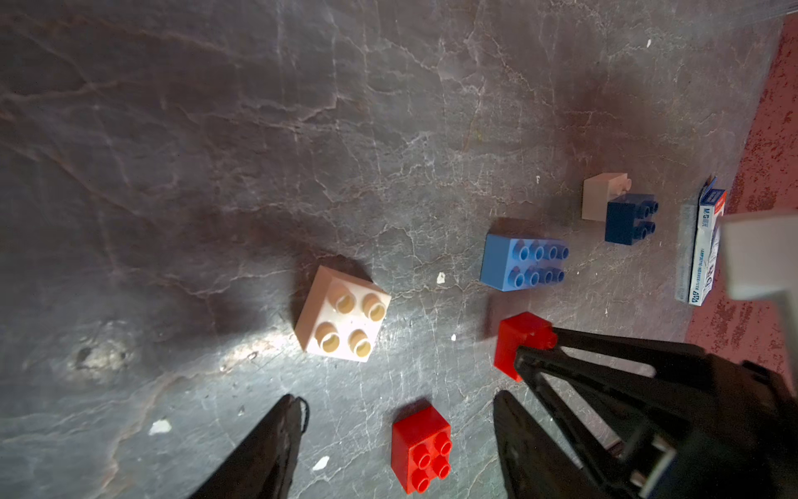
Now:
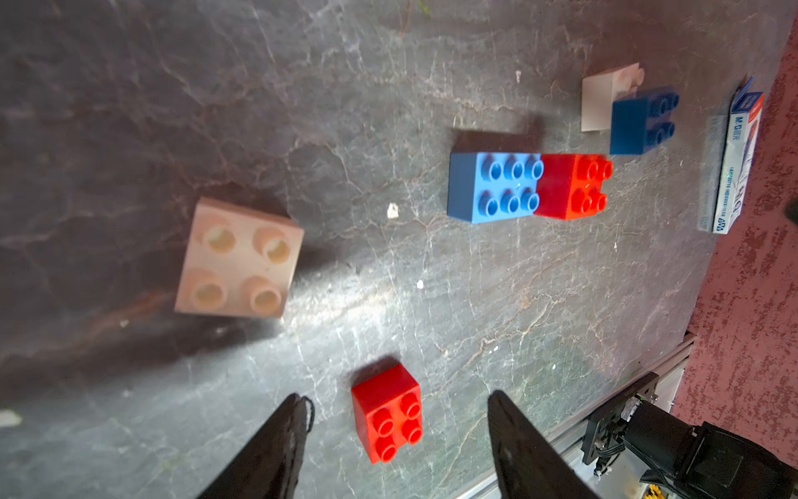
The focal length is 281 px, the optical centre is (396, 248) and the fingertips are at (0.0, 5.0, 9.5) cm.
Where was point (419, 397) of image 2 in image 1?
[449, 436]
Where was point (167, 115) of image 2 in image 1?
[310, 209]
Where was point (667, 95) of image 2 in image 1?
[649, 203]
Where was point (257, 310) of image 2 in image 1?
[357, 355]
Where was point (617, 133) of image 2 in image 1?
[611, 225]
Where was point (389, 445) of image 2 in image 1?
[424, 477]
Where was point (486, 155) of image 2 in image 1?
[518, 240]
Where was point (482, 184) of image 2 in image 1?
[513, 262]
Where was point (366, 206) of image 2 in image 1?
[423, 273]
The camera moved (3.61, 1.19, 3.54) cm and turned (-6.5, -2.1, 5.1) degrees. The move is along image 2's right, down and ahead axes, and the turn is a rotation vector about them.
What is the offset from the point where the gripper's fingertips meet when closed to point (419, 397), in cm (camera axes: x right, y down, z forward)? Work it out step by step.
In image 1: (449, 436)
Lens distortion: small
Corrected for the turn = (449, 436) rotated by (6.5, 2.1, -5.1) degrees = (470, 389)
Disparity in x = 470 − 419 = 51 px
Pixels from centre = 470 − 396 = 74 px
Depth = (focal length × move right − pixels from centre × move ahead) ÷ disparity = (281 × 3.61 − 74 × 3.54) ÷ 51 = (1014.41 − 261.96) ÷ 51 = 752.45 ÷ 51 = 14.8 cm
Right of the camera ≈ 1.2 cm
Down from the camera ≈ 7.3 cm
From the fingertips = (right, down, depth) − fingertips = (1.2, 7.3, 14.8) − (0.0, 5.0, 9.5) = (1.2, 2.3, 5.3) cm
Between the fingers? no
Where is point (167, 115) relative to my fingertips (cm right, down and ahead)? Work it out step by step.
In image 1: (310, 209)
Lens distortion: small
Corrected for the turn = (310, 209) rotated by (6.5, 2.1, -5.1) degrees = (315, 184)
Disparity in x = 315 − 167 = 148 px
Pixels from centre = 315 − 396 = -81 px
Depth = (focal length × move right − pixels from centre × move ahead) ÷ disparity = (281 × 3.61 − (-81) × 3.54) ÷ 148 = (1014.41 − (-286.74)) ÷ 148 = 1301.15 ÷ 148 = 8.8 cm
Right of the camera ≈ -7.2 cm
Down from the camera ≈ -3.9 cm
From the fingertips = (right, down, depth) − fingertips = (-7.2, -3.9, 8.8) − (0.0, 5.0, 9.5) = (-7.2, -8.9, -0.7) cm
Between the fingers? no
